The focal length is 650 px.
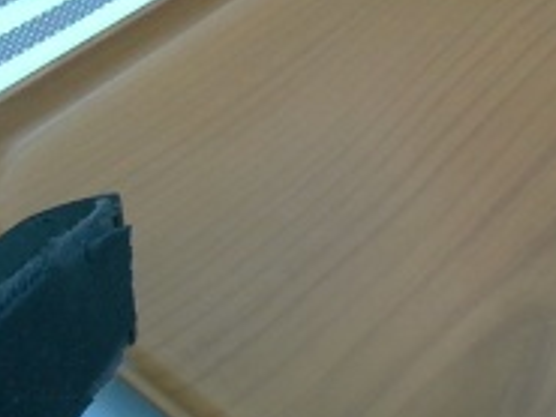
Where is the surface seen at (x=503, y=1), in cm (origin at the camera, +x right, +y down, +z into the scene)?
(8.2, -7.6, 22.5)

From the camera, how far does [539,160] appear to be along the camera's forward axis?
7.18 inches

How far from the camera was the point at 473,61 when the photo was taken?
0.677 ft

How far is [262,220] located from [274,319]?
0.092ft

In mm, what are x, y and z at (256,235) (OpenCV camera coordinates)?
(-5, 7, 169)

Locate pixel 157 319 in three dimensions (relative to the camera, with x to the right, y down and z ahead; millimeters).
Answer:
(-26, 25, 157)

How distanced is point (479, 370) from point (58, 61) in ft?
0.456

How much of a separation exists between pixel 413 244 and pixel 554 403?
51 millimetres

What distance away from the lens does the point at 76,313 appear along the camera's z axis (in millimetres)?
81

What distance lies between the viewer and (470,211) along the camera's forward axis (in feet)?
0.564

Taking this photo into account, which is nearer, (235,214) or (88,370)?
(88,370)

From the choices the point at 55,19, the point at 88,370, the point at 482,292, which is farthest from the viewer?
the point at 55,19

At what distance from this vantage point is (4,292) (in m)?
0.070

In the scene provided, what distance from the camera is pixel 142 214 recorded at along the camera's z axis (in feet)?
0.569

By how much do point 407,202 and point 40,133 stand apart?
10.1 cm

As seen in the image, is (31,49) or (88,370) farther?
(31,49)

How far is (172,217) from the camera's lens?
0.567 ft

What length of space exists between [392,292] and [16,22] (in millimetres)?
149

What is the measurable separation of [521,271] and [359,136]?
6.0 centimetres

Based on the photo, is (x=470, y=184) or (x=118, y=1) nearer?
(x=470, y=184)

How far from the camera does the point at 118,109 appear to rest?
0.194 metres

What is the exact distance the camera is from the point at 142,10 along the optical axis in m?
0.205

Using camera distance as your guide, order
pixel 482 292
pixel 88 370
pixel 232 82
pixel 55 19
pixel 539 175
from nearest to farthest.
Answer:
1. pixel 88 370
2. pixel 482 292
3. pixel 539 175
4. pixel 232 82
5. pixel 55 19
